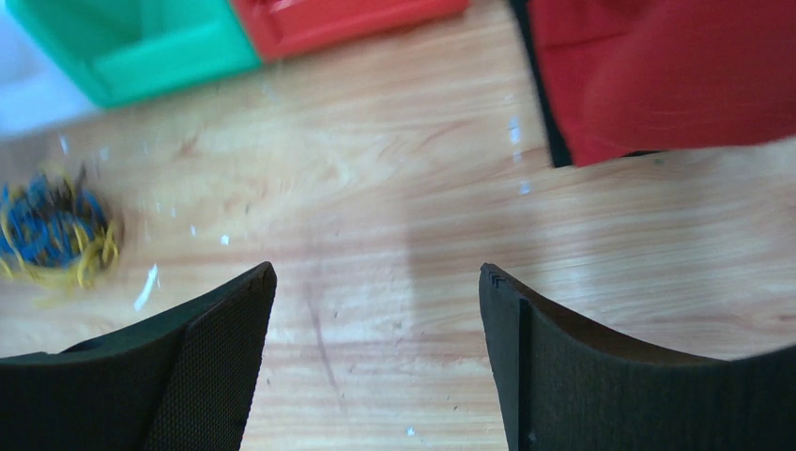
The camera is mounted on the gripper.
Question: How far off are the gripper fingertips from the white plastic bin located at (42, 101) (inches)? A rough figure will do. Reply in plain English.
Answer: Measured at the fingertips, my distance to the white plastic bin located at (42, 101) is 11 inches.

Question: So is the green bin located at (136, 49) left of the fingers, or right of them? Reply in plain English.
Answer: To center on the green bin located at (136, 49), the arm must translate left.

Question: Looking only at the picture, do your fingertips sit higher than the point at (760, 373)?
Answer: Yes.

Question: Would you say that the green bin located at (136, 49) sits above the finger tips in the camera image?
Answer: Yes.

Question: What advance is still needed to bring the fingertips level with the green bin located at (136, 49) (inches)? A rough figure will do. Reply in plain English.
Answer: For the fingertips to be even with the green bin located at (136, 49), the arm must advance 6 inches.

